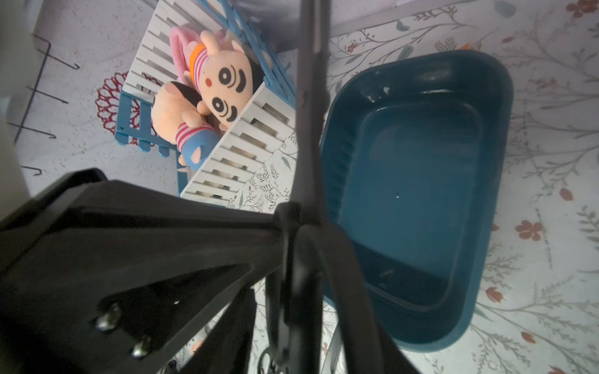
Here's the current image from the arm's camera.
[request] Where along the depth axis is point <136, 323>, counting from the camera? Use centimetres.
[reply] 8.0 cm
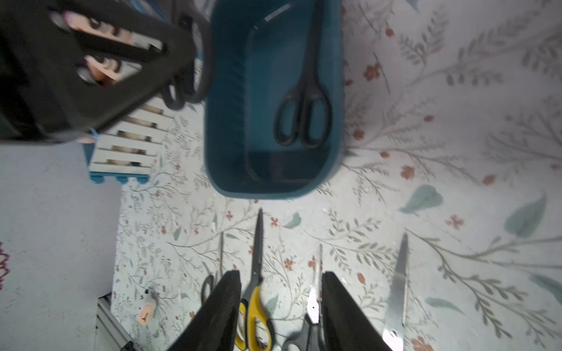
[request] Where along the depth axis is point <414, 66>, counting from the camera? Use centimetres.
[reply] 18.2 cm
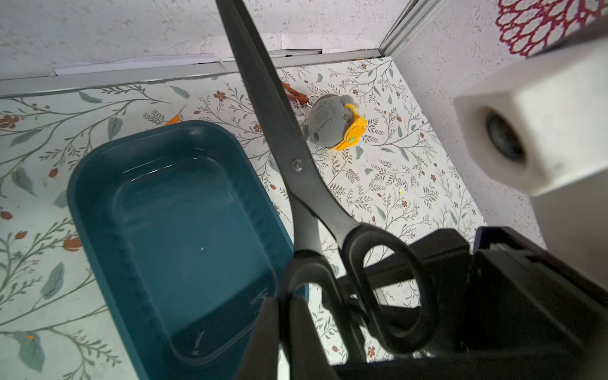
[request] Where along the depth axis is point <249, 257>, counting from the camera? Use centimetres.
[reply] 28.4 cm
